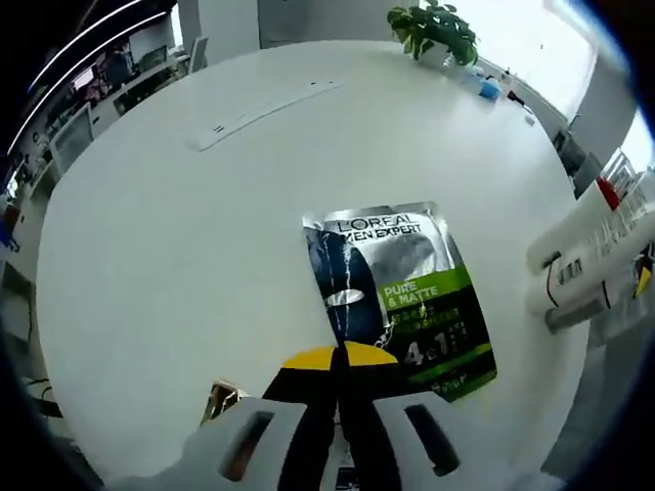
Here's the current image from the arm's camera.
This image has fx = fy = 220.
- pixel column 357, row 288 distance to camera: 13.5 centimeters
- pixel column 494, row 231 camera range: 17.2 centimeters
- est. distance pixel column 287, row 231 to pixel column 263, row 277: 3.9 centimeters
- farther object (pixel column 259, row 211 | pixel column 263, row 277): Pixel column 259, row 211
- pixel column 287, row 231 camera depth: 15.6 centimeters
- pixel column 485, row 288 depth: 14.2 centimeters
